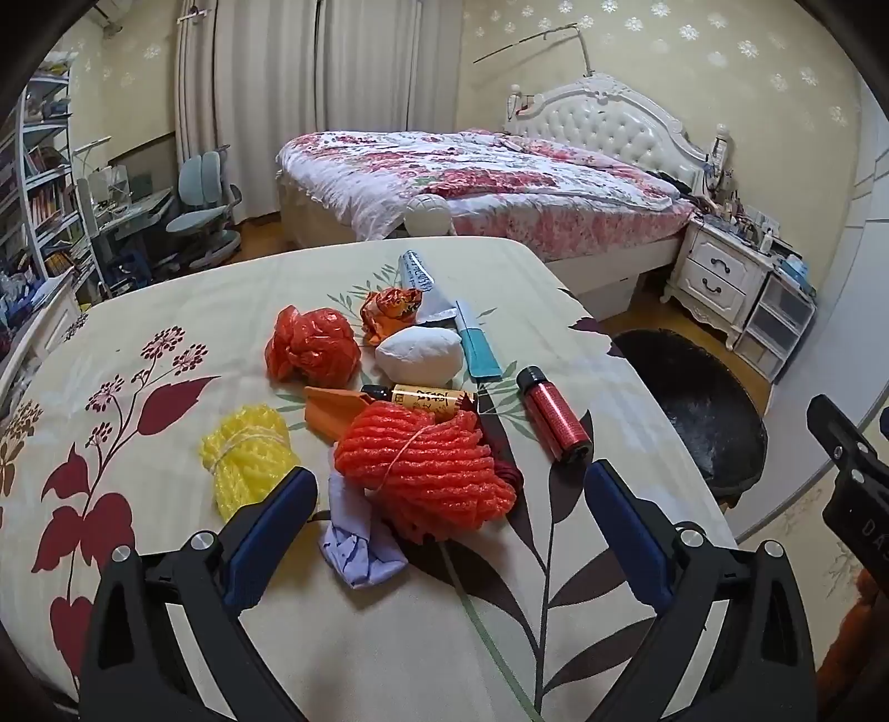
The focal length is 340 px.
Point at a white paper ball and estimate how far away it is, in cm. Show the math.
Pixel: (418, 354)
Endpoints: (376, 351), (463, 360)
Apparent span = √((463 − 376)² + (360 − 351)²) = 87 px
Physical span ≈ 5.8 cm
Depth = focal length × physical span / apparent span = 340 × 5.8 / 87 = 22.7 cm
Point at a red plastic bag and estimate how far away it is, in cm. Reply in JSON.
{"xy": [316, 344], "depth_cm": 21.0}
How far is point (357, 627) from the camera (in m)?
0.12
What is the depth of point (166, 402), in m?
0.21
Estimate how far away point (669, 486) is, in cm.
18.9
